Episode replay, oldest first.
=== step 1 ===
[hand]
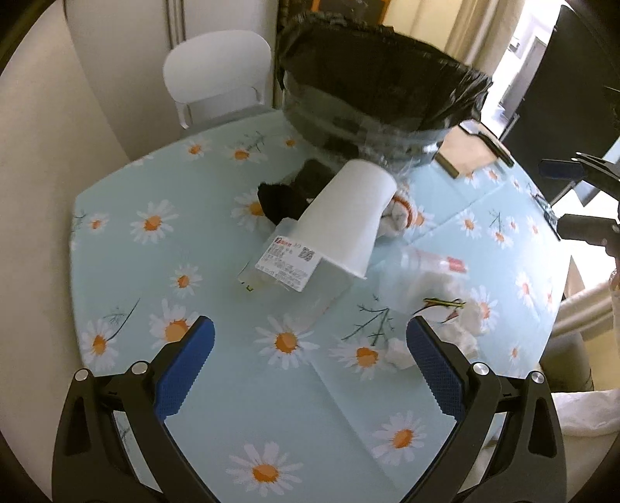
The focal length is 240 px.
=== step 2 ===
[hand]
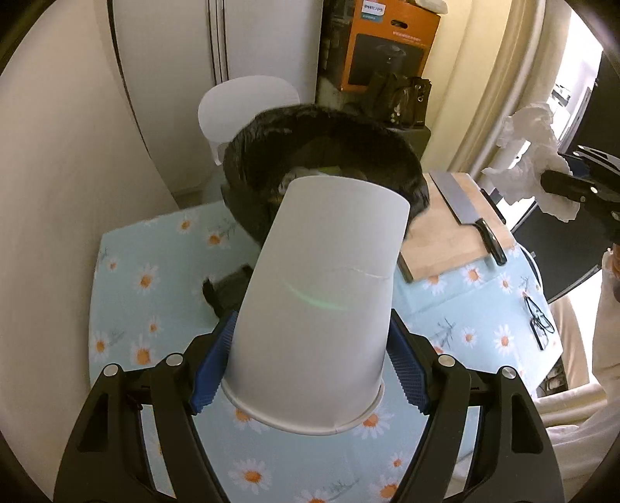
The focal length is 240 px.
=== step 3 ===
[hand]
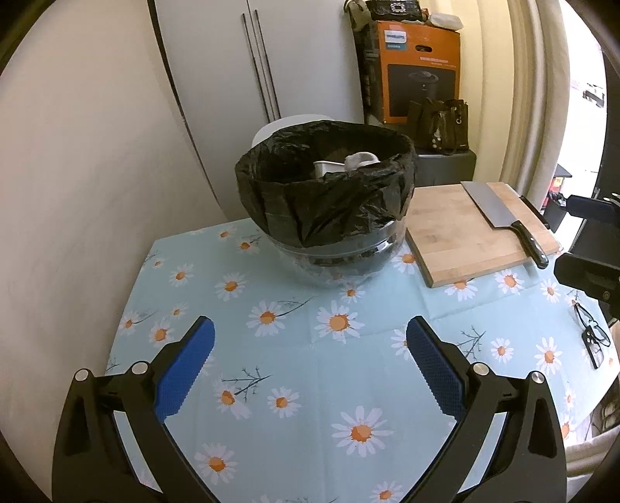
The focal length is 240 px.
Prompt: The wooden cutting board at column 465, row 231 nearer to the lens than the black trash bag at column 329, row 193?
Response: no

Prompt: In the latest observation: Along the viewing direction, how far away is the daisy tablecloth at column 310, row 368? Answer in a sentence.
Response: Seen from the camera, the daisy tablecloth at column 310, row 368 lies at a depth of 27.8 cm.

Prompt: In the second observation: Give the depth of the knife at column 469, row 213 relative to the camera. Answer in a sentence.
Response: The estimated depth of the knife at column 469, row 213 from the camera is 45.3 cm.

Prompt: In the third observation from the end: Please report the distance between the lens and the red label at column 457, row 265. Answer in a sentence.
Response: The camera sees the red label at column 457, row 265 at a depth of 18.4 cm.

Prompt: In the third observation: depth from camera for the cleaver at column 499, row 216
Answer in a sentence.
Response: The depth of the cleaver at column 499, row 216 is 37.0 cm.

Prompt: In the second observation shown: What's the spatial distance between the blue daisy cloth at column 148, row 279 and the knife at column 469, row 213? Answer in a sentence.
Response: Taking depth into account, the blue daisy cloth at column 148, row 279 and the knife at column 469, row 213 are 67.2 cm apart.

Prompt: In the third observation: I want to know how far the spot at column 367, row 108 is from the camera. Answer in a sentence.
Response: Relative to the camera, the spot at column 367, row 108 sits at a depth of 113.3 cm.

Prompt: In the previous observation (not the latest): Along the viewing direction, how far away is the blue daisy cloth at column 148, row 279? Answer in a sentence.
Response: Measured from the camera, the blue daisy cloth at column 148, row 279 is 34.9 cm away.

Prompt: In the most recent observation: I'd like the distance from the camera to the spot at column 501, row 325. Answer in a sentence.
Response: The image puts the spot at column 501, row 325 at a depth of 25.3 cm.

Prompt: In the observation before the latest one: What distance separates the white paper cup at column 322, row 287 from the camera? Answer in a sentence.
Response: The camera sees the white paper cup at column 322, row 287 at a depth of 7.2 cm.

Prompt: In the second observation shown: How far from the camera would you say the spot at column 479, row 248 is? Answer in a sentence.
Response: The spot at column 479, row 248 sits 41.2 cm from the camera.

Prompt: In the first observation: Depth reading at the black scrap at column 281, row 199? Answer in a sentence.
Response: The black scrap at column 281, row 199 appears at a camera distance of 21.9 cm.

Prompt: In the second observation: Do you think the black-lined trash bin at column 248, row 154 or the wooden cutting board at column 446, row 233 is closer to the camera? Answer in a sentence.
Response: Checking the black-lined trash bin at column 248, row 154 against the wooden cutting board at column 446, row 233, the one with less depth is the black-lined trash bin.

